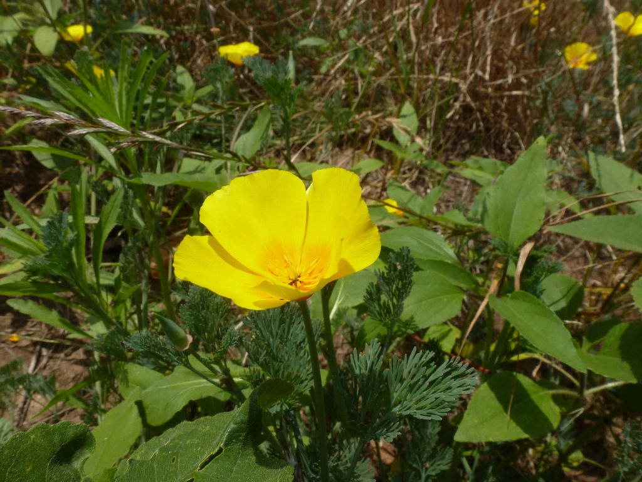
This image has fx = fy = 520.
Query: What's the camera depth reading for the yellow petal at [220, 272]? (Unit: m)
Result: 0.151 metres.
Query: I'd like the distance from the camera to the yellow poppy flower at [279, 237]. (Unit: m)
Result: 0.169 metres.
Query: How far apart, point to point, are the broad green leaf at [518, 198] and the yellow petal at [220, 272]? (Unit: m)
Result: 0.134 metres.
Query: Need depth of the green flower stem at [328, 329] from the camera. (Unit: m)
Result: 0.167 metres.
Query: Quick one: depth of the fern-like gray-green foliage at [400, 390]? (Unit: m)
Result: 0.157 metres.
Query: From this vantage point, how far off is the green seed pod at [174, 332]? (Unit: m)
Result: 0.156 metres.
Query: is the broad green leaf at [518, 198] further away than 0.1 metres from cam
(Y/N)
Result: Y.
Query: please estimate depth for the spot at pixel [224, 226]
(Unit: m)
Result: 0.158 metres.
